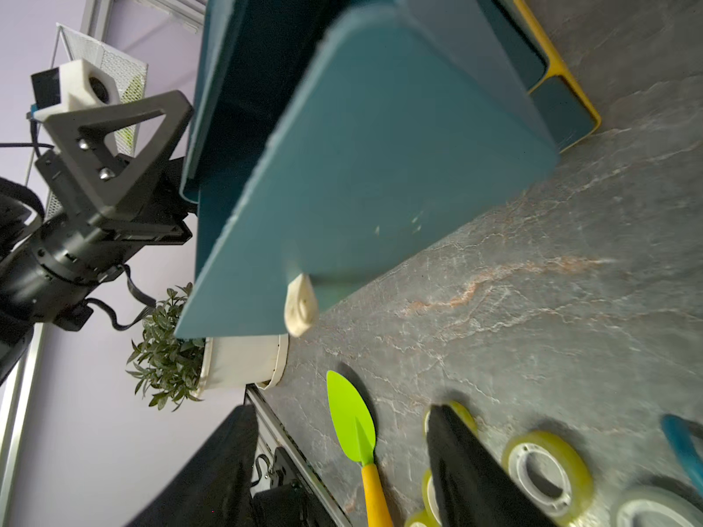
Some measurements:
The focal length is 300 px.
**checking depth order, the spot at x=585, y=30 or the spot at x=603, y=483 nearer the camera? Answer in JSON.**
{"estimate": "spot at x=603, y=483"}

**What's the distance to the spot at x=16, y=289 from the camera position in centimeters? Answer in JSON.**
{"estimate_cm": 19.0}

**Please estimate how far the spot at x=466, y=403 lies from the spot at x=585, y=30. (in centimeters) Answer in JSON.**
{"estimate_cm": 27.6}

